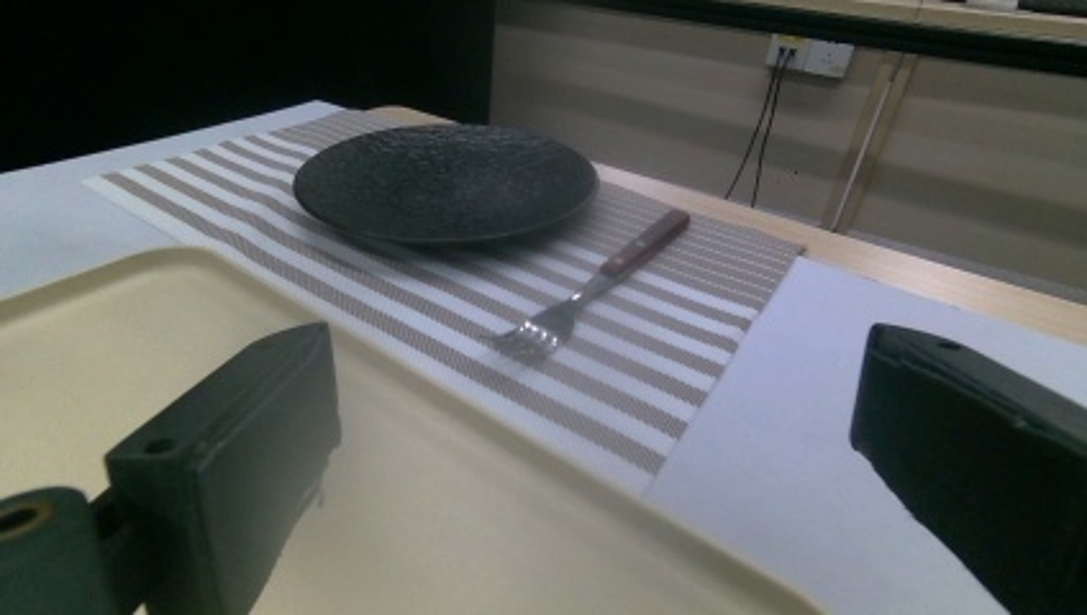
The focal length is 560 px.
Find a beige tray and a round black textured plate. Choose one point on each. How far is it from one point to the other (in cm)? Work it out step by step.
Beige tray: pixel (465, 526), depth ≈ 18.8 cm
Round black textured plate: pixel (421, 185), depth ≈ 40.7 cm
Gap in the image plane ≈ 17.4 cm
Depth gap = 40.7 - 18.8 = 21.9 cm
Total distance = sqrt(gap in the image plane^2 + depth gap^2) = sqrt(17.4^2 + 21.9^2) = 28.0 cm
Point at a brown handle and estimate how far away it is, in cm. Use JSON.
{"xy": [655, 237], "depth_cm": 35.2}
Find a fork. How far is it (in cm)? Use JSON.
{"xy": [529, 339], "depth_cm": 27.7}
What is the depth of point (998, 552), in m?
0.067
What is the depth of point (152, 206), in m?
0.373
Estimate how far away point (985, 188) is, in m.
1.192
